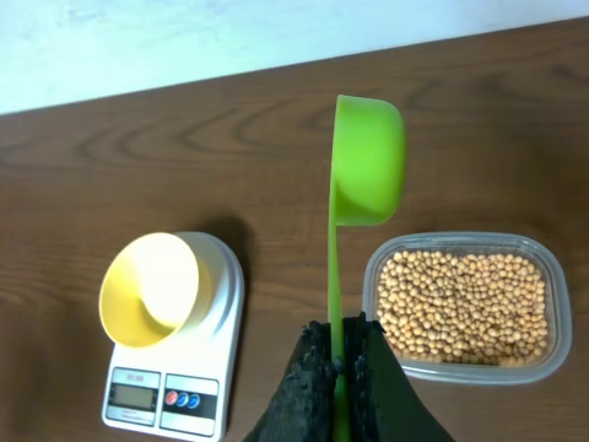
Which has the lower depth value, the surface at (61,151) or the surface at (313,113)? The surface at (313,113), I think.
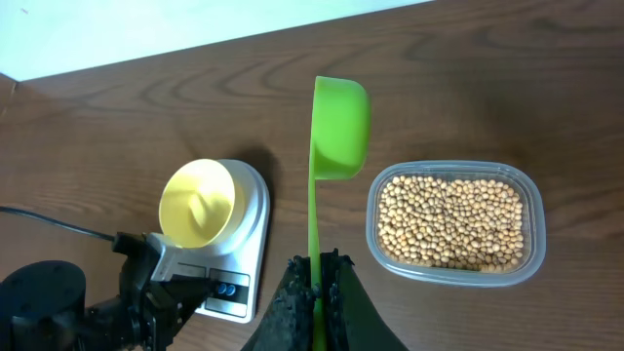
Which has the lower depth value, the surface at (204,238) or the surface at (57,214)? The surface at (204,238), I think.
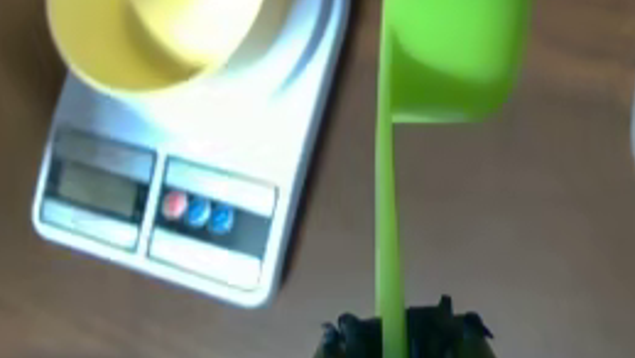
Which has the lower depth value, the surface at (258,153) or the surface at (452,42)? The surface at (452,42), I think.
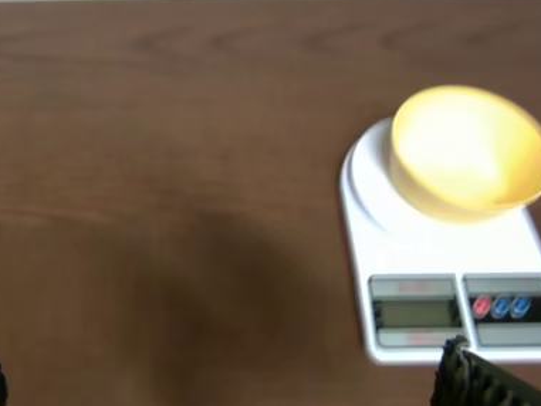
Which has the lower depth value, the surface at (367,347) or the surface at (161,16)? The surface at (367,347), I think.
